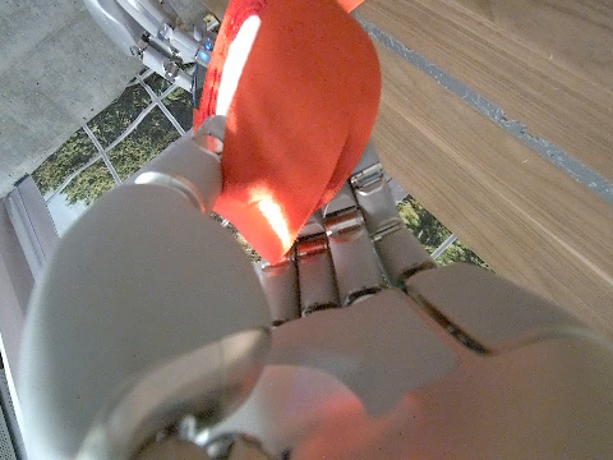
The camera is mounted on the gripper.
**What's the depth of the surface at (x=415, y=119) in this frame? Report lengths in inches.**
The camera is 18.2 in from the surface at (x=415, y=119).

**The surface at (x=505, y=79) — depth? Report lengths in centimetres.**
Estimated at 32.3 cm.

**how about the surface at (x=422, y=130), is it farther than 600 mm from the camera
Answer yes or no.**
no

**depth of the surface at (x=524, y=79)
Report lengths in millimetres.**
Roughly 309 mm.

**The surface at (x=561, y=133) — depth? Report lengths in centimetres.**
Somewhere near 31.6 cm.

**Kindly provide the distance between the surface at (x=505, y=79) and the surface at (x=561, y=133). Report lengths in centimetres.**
7.3 cm or so.

